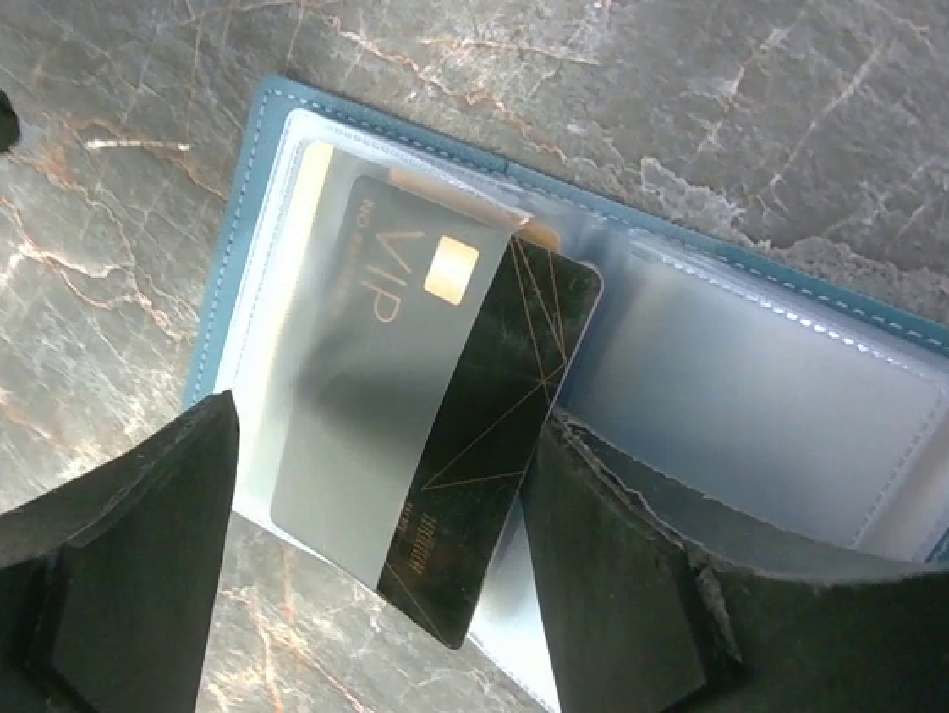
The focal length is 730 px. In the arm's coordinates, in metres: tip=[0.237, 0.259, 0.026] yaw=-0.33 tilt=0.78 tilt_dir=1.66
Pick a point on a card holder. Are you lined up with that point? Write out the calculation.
Card holder: at (831, 412)
Spot straight below the gripper: (374, 408)
Gap right in the picture ~ 0.083 m
Gap up in the picture ~ 0.004 m
Picture right, in the arm's axes = (cos(yaw), sin(yaw)) = (cos(-0.33), sin(-0.33)) = (0.946, -0.324)
Picture up, in the arm's axes = (-sin(yaw), cos(yaw)) = (0.324, 0.946)
Move = gap right * picture right + gap up * picture up = 0.083 * (0.946, -0.324) + 0.004 * (0.324, 0.946) = (0.080, -0.023) m
Target = tip + move = (0.237, 0.259) + (0.080, -0.023) = (0.317, 0.236) m
Distance to move = sqrt(0.080**2 + (-0.023)**2) = 0.083 m
Lined up (within 0.02 m)? 0.083 >= 0.02, so no
